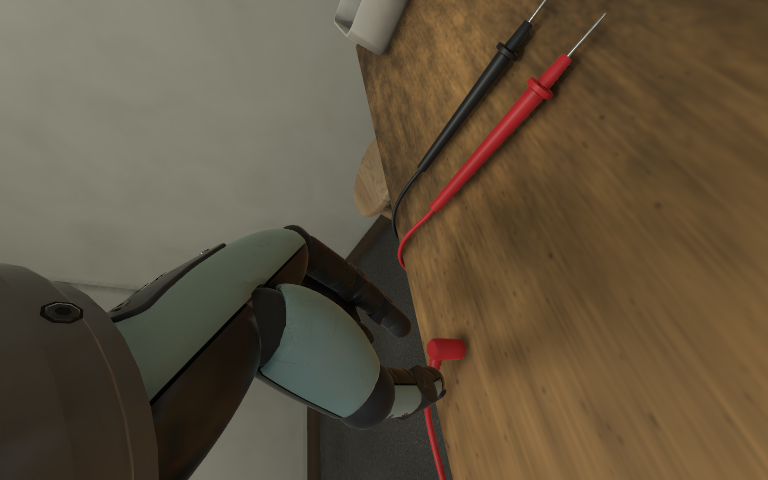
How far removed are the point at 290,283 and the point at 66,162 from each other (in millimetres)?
1706

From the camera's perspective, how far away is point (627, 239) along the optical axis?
112mm

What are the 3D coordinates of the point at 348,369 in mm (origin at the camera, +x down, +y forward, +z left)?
(33, 80, 9)

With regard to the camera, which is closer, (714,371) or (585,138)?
(714,371)

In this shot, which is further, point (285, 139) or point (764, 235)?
point (285, 139)

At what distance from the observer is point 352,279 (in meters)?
0.141

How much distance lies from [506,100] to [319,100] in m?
1.162

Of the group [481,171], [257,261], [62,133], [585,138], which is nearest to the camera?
[257,261]

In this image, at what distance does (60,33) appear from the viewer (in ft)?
3.048

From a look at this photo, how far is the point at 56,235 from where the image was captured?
1.534m

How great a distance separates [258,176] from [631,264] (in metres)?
1.508

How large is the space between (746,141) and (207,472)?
223.7 cm

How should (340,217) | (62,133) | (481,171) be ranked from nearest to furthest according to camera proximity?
(481,171) < (62,133) < (340,217)

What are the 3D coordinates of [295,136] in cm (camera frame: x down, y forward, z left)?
(-42.4, 130.6, 36.3)

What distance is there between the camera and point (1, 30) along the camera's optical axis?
90.4 cm

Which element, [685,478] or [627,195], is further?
[627,195]

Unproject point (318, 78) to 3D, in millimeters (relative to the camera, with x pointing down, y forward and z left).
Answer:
(-577, 1138, 234)

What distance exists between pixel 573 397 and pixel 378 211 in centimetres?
90.9

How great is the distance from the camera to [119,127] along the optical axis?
1170mm

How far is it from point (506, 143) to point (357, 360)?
140 millimetres

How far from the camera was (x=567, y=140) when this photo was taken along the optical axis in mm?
140

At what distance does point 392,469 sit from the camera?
1351 mm

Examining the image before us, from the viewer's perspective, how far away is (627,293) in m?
0.109
